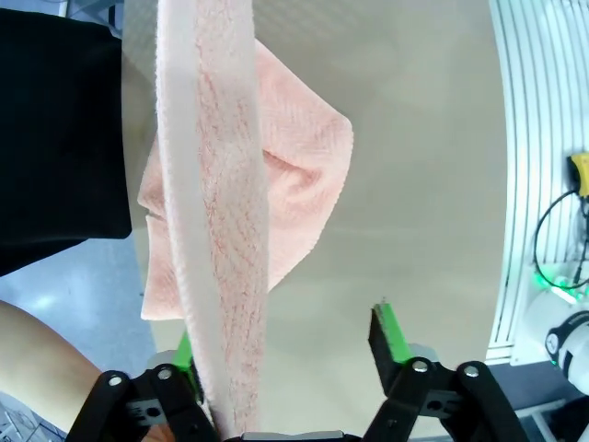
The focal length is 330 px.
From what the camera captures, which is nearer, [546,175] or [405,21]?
[405,21]

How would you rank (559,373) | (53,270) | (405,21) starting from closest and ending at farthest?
(405,21), (559,373), (53,270)

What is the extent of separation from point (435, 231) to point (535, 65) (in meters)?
0.424

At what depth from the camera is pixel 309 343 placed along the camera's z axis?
0.517m

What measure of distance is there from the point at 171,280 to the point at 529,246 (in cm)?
68.1

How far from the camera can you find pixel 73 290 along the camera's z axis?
1.715 m

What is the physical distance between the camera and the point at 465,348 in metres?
0.474

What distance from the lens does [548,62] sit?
469 mm

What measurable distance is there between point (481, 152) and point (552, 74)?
331mm

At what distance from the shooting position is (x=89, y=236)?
0.479 m

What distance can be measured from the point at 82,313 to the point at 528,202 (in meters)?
2.222

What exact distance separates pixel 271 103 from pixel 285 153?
84 millimetres

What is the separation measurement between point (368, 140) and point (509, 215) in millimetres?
347

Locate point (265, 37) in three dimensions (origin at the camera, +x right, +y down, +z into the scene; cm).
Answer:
(-4.1, -27.3, 42.9)

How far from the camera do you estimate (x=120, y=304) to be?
1658mm

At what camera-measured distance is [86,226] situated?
1.516ft

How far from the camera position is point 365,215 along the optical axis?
46.0 centimetres

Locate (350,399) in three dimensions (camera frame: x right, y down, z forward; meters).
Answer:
(0.099, 0.304, 0.528)

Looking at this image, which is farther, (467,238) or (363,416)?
(363,416)

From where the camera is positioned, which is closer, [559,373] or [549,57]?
[549,57]

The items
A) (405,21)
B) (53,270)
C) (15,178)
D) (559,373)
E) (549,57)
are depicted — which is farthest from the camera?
(53,270)

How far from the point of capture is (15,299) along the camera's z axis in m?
1.882

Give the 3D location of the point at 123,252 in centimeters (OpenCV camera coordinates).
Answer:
(-88.4, 13.7, 158.1)
